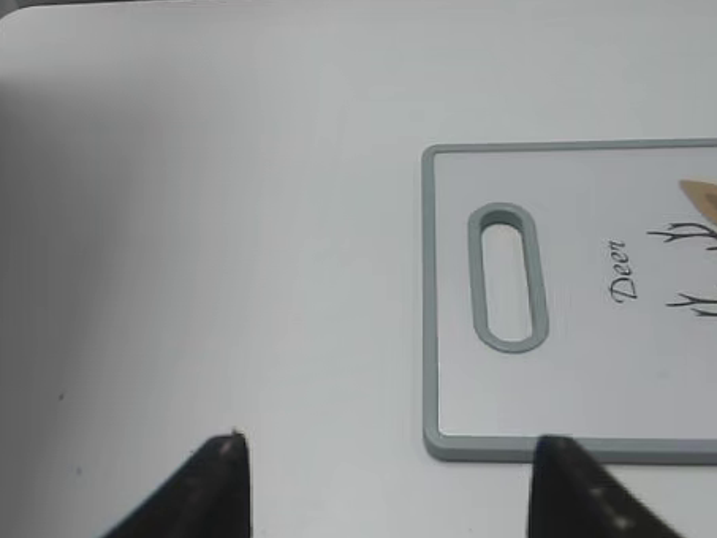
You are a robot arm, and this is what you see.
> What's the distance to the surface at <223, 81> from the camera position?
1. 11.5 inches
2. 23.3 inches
2.
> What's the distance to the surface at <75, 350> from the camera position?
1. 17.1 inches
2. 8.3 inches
1.
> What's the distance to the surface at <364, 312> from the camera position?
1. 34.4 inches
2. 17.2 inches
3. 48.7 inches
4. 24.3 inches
2.
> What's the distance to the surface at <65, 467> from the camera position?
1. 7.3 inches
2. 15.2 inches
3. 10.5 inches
2.
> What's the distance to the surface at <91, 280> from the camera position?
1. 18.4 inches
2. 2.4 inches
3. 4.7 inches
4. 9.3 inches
1.
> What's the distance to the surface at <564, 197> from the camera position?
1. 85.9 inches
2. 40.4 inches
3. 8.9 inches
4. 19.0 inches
4.
